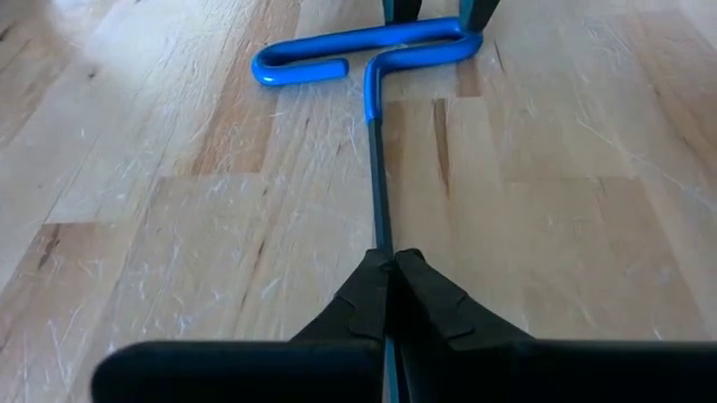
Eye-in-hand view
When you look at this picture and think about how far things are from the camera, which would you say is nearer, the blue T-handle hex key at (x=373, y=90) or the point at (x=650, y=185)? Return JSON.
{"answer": "point at (x=650, y=185)"}
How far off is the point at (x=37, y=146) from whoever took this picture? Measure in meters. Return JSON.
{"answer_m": 0.159}
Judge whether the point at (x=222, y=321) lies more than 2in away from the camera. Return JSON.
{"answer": true}
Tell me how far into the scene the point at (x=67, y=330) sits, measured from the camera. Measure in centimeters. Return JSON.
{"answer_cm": 11.2}
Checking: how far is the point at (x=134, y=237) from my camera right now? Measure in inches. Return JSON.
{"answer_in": 5.0}
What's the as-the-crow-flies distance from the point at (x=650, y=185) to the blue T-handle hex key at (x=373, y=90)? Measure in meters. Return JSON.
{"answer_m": 0.097}
